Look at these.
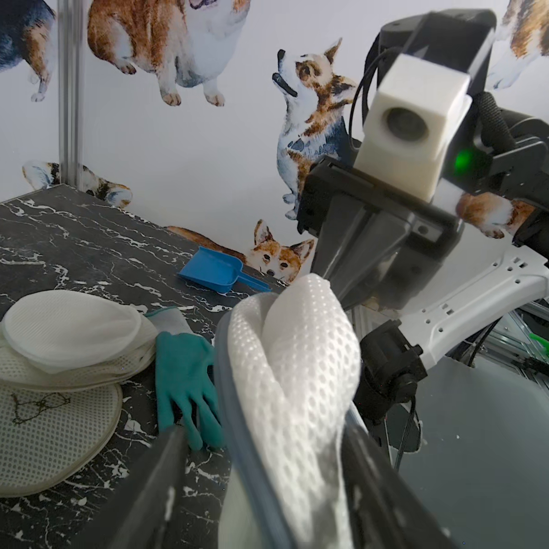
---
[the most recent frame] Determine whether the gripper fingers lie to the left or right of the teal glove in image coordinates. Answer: right
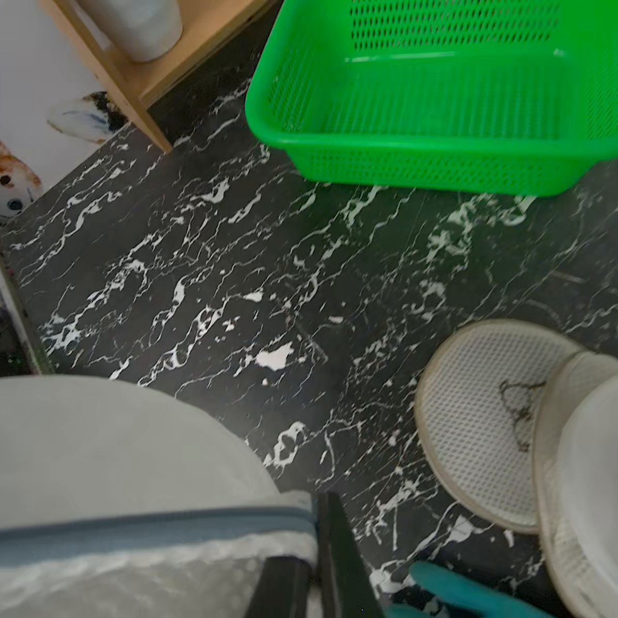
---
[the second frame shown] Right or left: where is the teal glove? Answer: right
